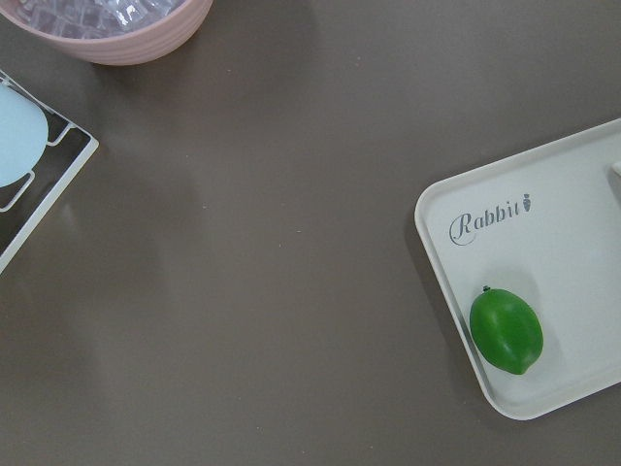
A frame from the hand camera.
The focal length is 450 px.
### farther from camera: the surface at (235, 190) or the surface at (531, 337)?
surface at (235, 190)

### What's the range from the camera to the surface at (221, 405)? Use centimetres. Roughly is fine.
39

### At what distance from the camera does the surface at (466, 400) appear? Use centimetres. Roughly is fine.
40

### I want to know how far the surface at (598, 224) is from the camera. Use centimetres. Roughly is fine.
43

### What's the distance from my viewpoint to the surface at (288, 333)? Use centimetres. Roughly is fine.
40

